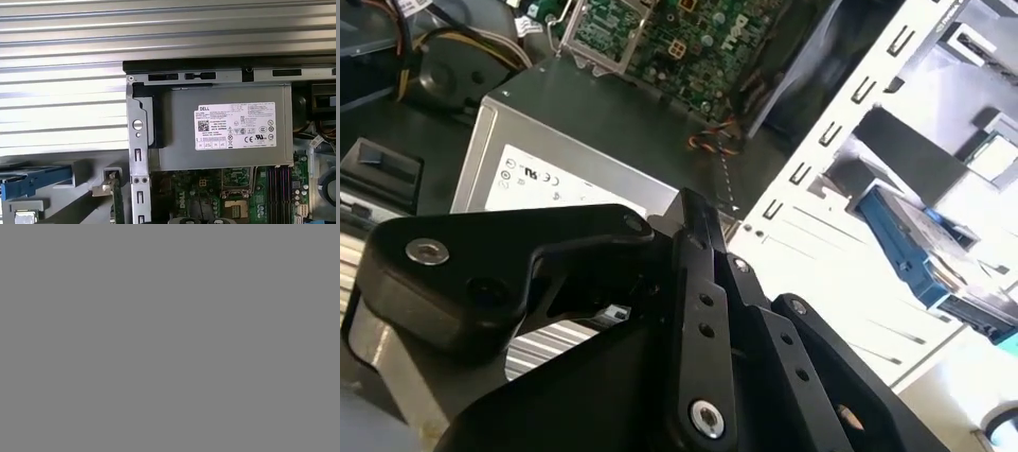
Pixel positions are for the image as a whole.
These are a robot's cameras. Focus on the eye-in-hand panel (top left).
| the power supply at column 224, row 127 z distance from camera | 0.22 m |
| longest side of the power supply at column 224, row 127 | 0.12 m |
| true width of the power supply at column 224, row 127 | 0.08 m |
